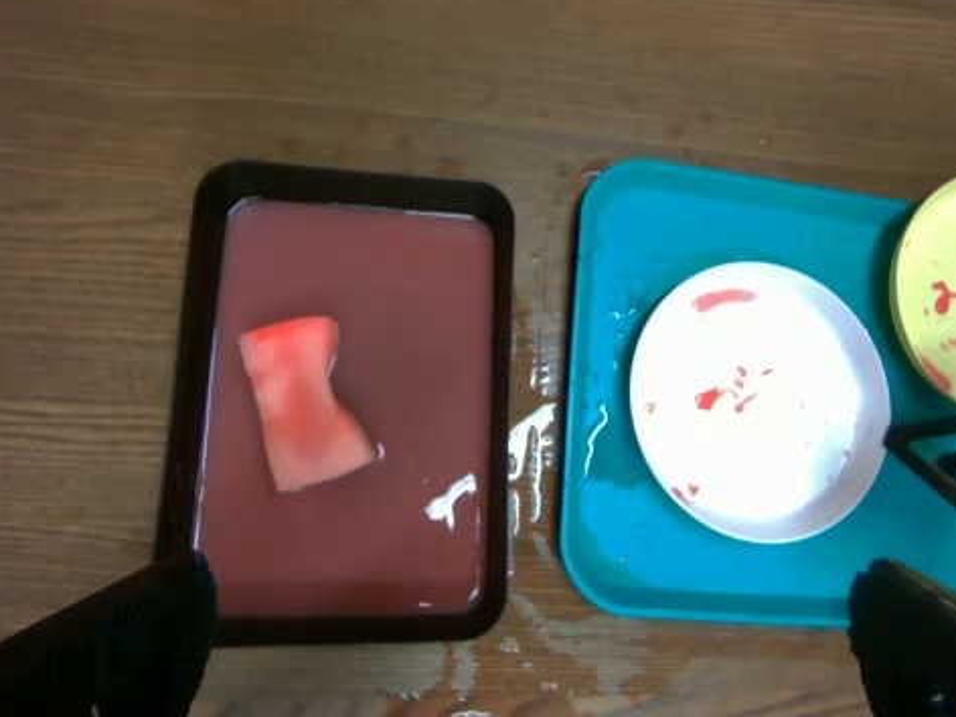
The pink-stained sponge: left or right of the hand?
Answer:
left
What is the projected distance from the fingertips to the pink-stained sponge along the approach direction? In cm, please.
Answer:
25.2 cm
